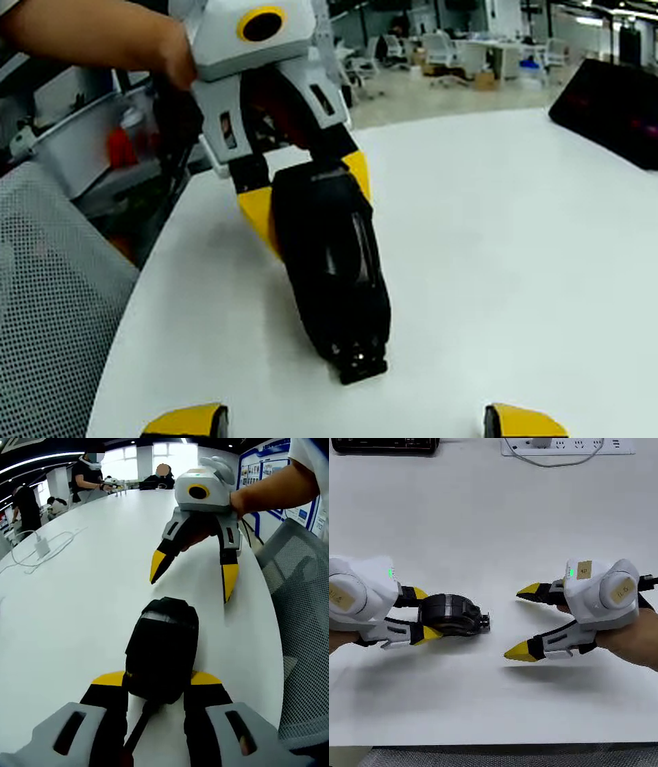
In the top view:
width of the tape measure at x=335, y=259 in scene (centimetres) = 4.4
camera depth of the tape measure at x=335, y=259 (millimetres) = 149
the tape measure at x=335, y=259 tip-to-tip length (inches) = 4.4
